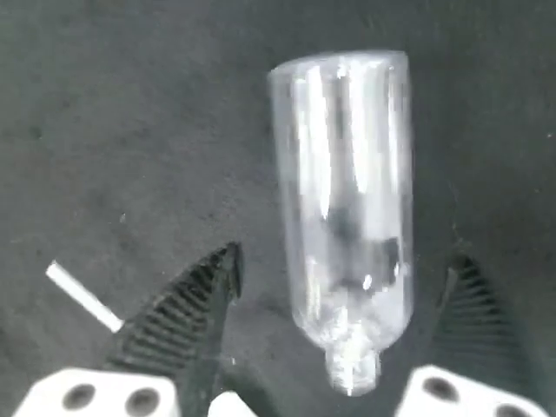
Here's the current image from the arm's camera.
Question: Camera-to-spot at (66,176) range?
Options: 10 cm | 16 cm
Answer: 16 cm

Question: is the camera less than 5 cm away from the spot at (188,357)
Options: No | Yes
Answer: No

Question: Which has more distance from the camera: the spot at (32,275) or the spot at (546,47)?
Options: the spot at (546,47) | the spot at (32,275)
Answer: the spot at (32,275)

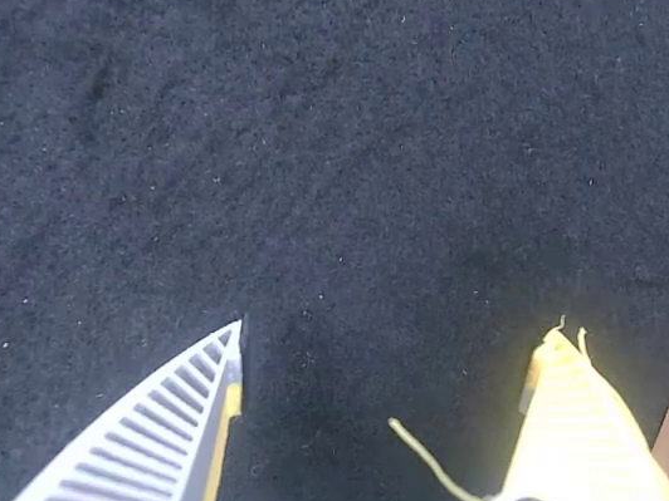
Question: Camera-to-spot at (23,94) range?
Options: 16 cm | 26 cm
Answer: 16 cm

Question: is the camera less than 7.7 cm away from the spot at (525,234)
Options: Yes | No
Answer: No

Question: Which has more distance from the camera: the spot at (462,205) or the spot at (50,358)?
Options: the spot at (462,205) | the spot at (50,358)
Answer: the spot at (462,205)

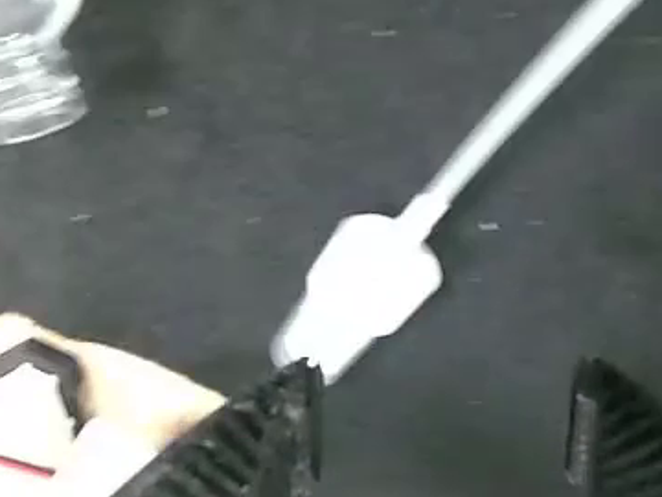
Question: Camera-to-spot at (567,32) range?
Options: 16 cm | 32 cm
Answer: 16 cm

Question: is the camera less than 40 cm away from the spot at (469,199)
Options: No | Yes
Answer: Yes

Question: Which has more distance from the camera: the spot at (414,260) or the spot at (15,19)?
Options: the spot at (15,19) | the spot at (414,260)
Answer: the spot at (414,260)

